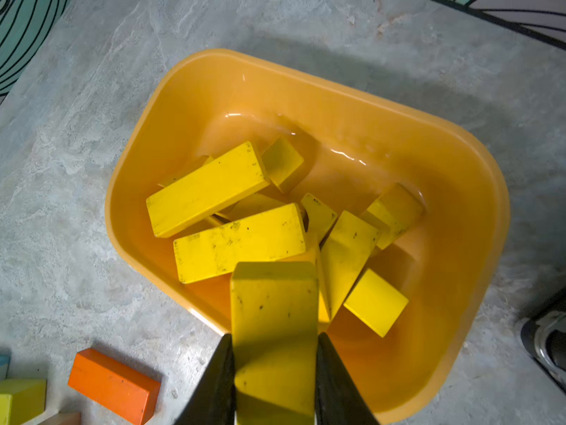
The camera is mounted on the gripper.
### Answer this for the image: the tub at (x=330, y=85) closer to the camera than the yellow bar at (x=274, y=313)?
nope

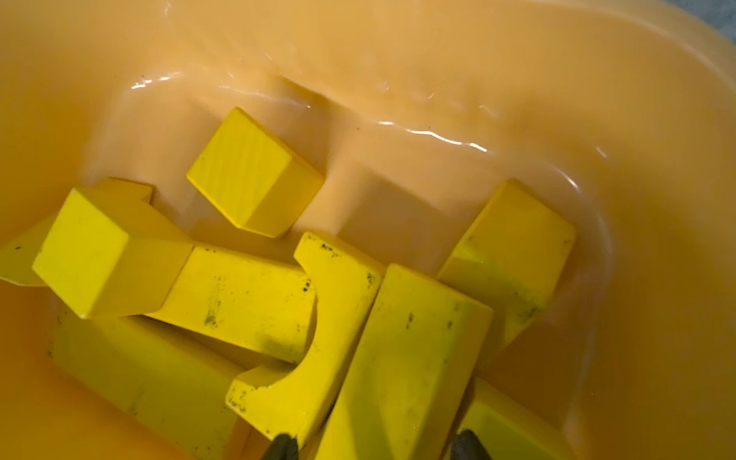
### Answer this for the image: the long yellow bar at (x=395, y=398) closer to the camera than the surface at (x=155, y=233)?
yep

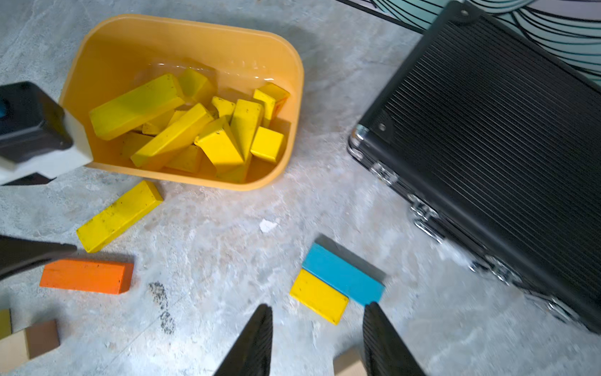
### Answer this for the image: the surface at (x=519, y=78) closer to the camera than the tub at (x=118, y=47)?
yep

